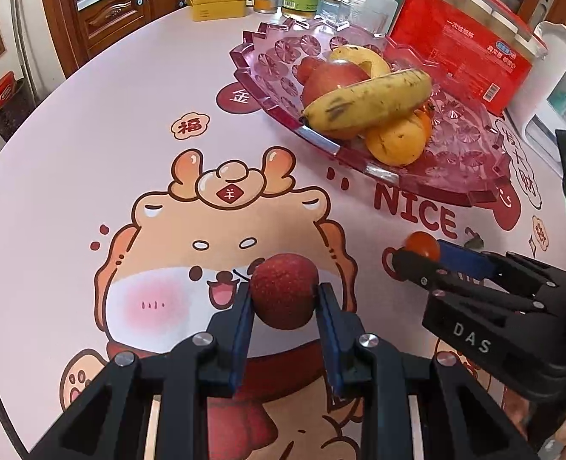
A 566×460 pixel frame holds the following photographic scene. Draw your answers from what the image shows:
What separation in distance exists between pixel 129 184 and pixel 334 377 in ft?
0.65

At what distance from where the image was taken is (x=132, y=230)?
0.17 meters

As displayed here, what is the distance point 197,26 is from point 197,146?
0.32m

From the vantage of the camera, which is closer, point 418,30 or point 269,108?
point 269,108

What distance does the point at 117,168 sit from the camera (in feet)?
0.62

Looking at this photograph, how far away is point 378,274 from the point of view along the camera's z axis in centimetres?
17.9

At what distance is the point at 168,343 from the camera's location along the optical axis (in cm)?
13.9

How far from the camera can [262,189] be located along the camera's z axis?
19.8 centimetres

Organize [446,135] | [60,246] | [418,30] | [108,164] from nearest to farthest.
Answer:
1. [60,246]
2. [108,164]
3. [446,135]
4. [418,30]

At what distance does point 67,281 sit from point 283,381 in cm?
16.8

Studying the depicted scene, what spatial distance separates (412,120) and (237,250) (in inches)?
6.74

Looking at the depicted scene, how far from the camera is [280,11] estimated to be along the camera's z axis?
0.40 m

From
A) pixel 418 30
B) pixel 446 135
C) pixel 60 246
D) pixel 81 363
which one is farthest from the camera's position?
pixel 418 30

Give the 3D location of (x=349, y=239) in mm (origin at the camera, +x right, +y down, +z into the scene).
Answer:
(49, 7, 189)

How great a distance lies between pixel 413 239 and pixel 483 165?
0.343ft

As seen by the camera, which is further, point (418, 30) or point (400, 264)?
point (418, 30)

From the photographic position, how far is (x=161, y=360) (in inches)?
2.84

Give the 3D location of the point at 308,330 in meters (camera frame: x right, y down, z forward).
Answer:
(0.016, 0.063, 0.156)

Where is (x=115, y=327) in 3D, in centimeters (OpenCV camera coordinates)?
(-10.9, 6.4, 13.7)

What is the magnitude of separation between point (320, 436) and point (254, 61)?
0.28 metres

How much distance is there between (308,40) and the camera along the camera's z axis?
24.2 cm

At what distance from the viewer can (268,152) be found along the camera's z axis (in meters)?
0.22
